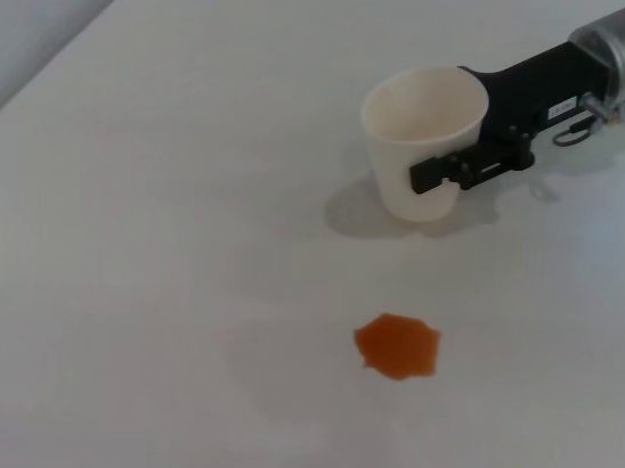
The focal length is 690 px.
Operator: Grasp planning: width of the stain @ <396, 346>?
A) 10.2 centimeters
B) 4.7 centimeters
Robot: B) 4.7 centimeters
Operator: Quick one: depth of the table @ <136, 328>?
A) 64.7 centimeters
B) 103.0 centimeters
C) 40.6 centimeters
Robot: C) 40.6 centimeters
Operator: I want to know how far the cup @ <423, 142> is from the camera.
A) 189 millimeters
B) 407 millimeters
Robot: B) 407 millimeters
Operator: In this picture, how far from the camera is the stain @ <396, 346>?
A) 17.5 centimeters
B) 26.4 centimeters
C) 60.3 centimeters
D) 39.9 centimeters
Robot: D) 39.9 centimeters
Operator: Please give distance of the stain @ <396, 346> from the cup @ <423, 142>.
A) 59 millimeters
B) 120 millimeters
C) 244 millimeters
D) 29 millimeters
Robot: B) 120 millimeters
